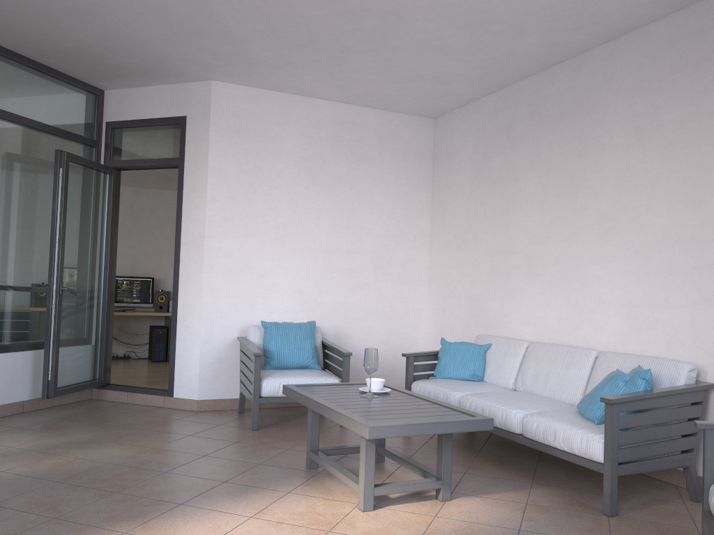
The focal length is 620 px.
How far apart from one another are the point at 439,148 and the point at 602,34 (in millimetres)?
2264

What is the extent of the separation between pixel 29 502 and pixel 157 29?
3165mm

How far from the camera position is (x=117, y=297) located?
9.48 meters

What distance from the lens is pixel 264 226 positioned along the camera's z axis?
18.4ft

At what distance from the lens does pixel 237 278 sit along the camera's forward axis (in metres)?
5.51

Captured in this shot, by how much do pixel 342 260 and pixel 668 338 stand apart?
9.88 ft

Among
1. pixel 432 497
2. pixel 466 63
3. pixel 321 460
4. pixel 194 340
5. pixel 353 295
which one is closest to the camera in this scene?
pixel 432 497

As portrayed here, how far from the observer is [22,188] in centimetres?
506

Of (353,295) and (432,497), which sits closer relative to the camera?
(432,497)

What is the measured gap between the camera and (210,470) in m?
3.66

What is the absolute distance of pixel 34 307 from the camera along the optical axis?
519cm

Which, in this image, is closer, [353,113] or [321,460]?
[321,460]

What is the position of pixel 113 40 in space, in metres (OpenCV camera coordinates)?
(-1.82, -1.70, 4.62)

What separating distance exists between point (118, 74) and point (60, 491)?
3629mm

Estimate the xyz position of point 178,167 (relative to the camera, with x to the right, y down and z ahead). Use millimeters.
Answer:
(-1591, -894, 5522)

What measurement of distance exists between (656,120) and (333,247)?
9.81 feet

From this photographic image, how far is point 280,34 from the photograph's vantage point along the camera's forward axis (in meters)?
4.41

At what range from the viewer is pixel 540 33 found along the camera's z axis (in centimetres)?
423

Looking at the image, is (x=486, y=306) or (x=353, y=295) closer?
(x=486, y=306)

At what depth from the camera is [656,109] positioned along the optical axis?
3943mm

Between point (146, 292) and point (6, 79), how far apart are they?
5.12m

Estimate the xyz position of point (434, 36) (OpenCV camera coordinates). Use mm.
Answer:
(546, -1625, 4346)

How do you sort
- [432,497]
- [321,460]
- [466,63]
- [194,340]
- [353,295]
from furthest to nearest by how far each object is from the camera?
[353,295] → [194,340] → [466,63] → [321,460] → [432,497]
